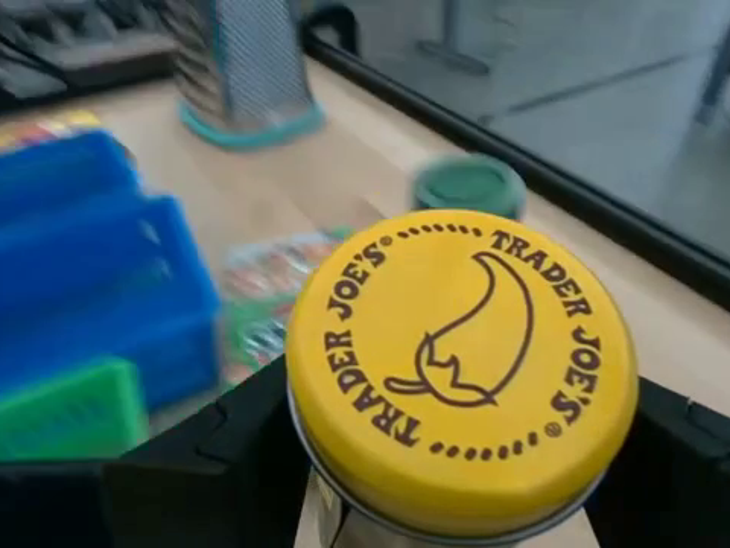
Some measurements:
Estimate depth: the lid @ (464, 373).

2.4 inches.

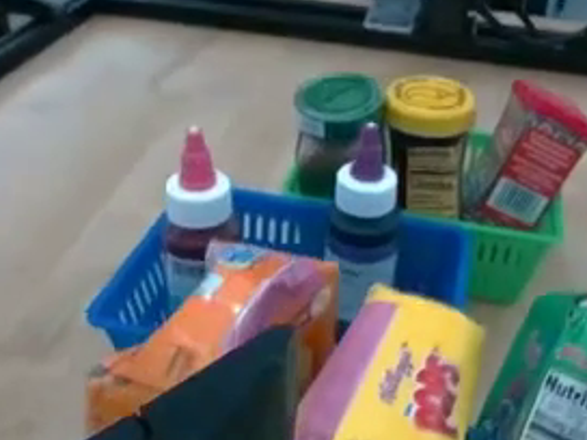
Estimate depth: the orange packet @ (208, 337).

6.7 inches.

